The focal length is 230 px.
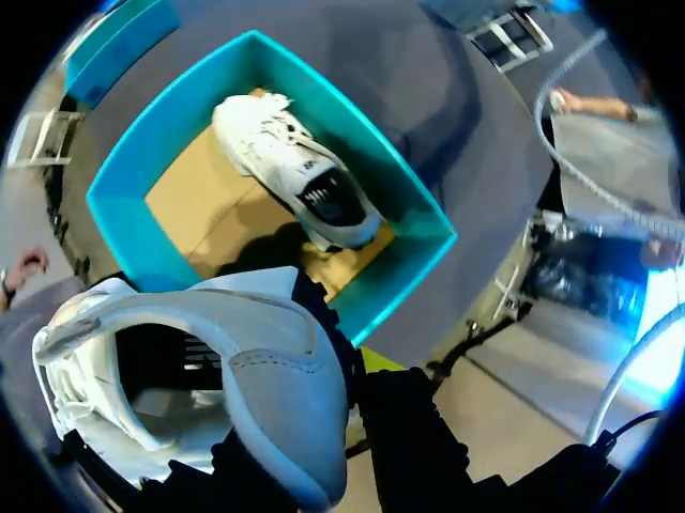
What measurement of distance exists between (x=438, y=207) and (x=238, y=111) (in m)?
0.277

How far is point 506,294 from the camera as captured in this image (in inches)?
56.70

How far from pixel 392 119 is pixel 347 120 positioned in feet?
0.599

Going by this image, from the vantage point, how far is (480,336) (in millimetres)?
1360

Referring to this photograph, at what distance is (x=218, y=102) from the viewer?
0.797 feet

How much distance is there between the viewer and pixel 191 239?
0.979 ft

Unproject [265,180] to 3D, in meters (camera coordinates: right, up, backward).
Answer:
(-0.085, 0.093, -0.237)

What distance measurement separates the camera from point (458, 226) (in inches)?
15.47

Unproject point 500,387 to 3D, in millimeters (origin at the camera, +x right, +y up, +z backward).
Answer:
(879, -694, -872)

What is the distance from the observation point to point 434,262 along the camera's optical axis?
0.761 feet

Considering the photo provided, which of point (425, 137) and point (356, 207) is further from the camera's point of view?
point (425, 137)

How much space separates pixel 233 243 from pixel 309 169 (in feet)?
0.576

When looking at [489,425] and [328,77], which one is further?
[489,425]

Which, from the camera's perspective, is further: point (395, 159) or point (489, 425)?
point (489, 425)

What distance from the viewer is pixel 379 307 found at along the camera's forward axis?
23.8 centimetres

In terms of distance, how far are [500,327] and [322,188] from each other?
1919mm

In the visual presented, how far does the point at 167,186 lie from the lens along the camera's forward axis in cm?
27.6
